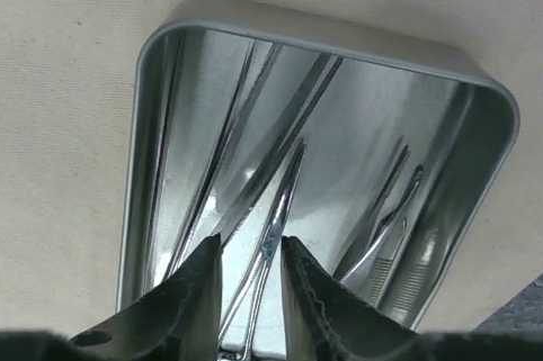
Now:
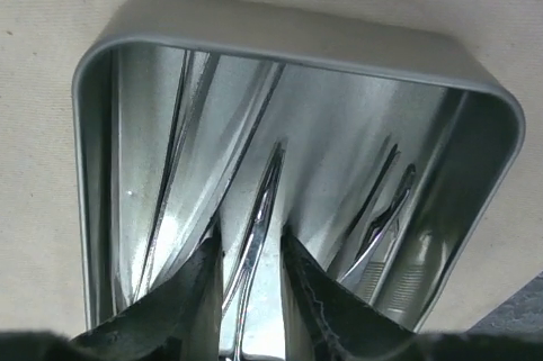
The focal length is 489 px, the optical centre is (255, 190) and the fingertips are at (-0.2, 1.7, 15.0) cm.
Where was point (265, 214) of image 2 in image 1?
[283, 206]
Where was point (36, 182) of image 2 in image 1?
[81, 162]
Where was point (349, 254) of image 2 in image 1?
[359, 250]
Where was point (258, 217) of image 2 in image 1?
[278, 210]
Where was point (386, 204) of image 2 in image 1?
[396, 202]
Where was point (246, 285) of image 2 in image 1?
[261, 276]
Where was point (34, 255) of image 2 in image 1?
[69, 234]
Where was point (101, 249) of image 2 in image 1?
[138, 233]
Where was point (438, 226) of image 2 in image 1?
[442, 225]
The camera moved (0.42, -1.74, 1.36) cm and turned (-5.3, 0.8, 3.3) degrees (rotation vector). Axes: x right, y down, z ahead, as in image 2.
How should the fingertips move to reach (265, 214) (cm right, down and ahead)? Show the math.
Same point in image 1: (283, 206)
Lens distortion: small
Without the rotation = (283, 206) rotated by (5.3, -0.8, -3.3) degrees = (276, 159)
Disparity in y = 159 - 214 = -55 px
Pixels from centre = 159 - 190 = -31 px
Depth = (focal length * move down - pixels from centre * move ahead) / disparity = (489 * (-1.74) - (-31) * 1.36) / (-55) = (-850.86 - (-42.16)) / (-55) = -808.7 / (-55) = 14.7 cm
Right of the camera = (x - centre x) * depth / focal length = (265 - 255) * 14.7 / 489 = 0.3 cm
Down from the camera = (y - centre y) * depth / focal length = (214 - 190) * 14.7 / 489 = 0.7 cm
From the fingertips = (right, down, depth) - fingertips = (0.3, 0.7, 14.7) - (-0.2, 1.7, 15.0) = (0.5, -1.0, -0.3) cm
Between the fingers? maybe
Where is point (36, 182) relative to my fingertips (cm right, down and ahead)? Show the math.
Same point in image 1: (81, 162)
Lens distortion: small
Without the rotation = (81, 162) rotated by (5.3, -0.8, -3.3) degrees = (69, 126)
Disparity in y = 126 - 182 = -56 px
Pixels from centre = 126 - 190 = -64 px
Depth = (focal length * move down - pixels from centre * move ahead) / disparity = (489 * (-1.74) - (-64) * 1.36) / (-56) = (-850.86 - (-87.04)) / (-56) = -763.82 / (-56) = 13.6 cm
Right of the camera = (x - centre x) * depth / focal length = (36 - 255) * 13.6 / 489 = -6.1 cm
Down from the camera = (y - centre y) * depth / focal length = (182 - 190) * 13.6 / 489 = -0.2 cm
From the fingertips = (right, down, depth) - fingertips = (-6.1, -0.2, 13.6) - (-0.2, 1.7, 15.0) = (-5.9, -1.9, -1.4) cm
Between the fingers? no
